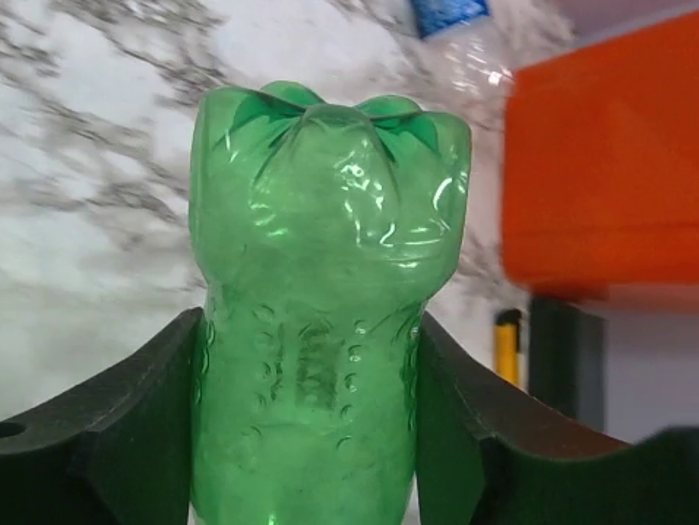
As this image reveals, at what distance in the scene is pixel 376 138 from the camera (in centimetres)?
12.0

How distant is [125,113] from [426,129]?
189 millimetres

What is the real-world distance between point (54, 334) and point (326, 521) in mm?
165

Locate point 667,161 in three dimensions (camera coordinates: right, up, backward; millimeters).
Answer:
(269, 85, -487)

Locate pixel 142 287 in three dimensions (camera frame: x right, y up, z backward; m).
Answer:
(-0.098, -0.012, -0.268)

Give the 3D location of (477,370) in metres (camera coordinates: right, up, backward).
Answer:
(0.023, -0.019, -0.103)

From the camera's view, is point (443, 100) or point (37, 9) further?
point (443, 100)

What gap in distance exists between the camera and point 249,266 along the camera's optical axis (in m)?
0.118

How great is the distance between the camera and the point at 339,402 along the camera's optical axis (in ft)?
0.403

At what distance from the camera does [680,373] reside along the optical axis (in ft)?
2.272

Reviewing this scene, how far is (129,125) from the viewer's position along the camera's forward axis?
26.6cm

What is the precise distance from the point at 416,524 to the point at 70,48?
0.394m

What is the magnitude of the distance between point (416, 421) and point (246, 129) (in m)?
0.072

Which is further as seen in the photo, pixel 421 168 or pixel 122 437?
pixel 421 168

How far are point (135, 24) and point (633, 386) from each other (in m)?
0.698

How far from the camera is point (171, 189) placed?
283 millimetres

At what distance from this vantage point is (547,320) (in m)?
0.613

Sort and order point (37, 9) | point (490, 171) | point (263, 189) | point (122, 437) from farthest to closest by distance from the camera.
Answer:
point (490, 171) > point (37, 9) > point (263, 189) > point (122, 437)

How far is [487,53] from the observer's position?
57.4cm

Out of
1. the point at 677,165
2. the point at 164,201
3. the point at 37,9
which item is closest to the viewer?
the point at 37,9

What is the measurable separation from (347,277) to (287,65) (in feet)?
0.876

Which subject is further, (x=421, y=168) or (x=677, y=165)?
(x=677, y=165)

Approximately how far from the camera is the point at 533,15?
27.07 inches
